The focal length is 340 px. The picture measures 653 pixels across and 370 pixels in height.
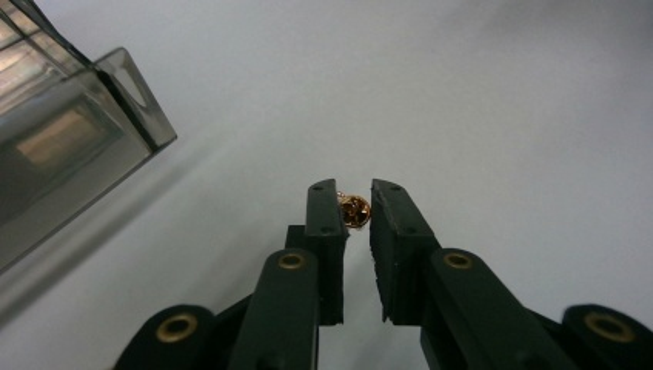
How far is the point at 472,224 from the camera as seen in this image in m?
0.15

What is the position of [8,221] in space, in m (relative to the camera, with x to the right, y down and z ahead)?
(-0.066, 0.007, 0.069)

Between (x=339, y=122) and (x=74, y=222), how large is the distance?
13.7 cm

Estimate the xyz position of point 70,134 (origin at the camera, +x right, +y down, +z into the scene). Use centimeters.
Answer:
(-5.2, -1.0, 6.8)

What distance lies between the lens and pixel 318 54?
0.689ft

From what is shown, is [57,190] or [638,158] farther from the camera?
[638,158]

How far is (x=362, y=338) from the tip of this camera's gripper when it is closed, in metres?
0.06

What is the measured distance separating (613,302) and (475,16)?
0.621 feet

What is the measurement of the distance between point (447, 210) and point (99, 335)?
15.6 cm

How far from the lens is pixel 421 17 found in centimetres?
22.7

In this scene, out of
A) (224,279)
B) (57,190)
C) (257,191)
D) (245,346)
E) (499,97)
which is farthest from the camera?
(499,97)

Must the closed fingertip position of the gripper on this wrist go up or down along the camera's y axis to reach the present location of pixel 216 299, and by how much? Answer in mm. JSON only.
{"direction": "down", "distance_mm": 40}

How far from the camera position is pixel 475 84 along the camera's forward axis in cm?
19.6

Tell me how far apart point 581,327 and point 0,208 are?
10.7 centimetres

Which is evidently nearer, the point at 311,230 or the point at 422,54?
the point at 311,230

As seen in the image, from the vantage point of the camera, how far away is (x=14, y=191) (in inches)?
2.60

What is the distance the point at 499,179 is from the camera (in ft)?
0.54

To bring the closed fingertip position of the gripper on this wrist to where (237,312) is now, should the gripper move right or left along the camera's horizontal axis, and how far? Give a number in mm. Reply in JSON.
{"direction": "left", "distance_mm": 27}

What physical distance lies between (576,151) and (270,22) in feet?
0.66

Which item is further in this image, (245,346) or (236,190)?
(236,190)

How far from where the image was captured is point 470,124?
182 mm

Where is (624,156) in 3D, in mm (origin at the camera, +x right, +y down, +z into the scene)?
(153, -15, 170)

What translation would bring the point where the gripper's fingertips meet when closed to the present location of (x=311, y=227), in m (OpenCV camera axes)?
(-0.013, 0.002, -0.035)

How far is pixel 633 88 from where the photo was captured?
193 millimetres

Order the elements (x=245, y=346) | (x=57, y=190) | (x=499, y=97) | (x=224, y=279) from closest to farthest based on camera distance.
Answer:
(x=245, y=346)
(x=57, y=190)
(x=224, y=279)
(x=499, y=97)

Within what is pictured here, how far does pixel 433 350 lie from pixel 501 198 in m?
0.12

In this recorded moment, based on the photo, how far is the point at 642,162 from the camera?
0.17 metres
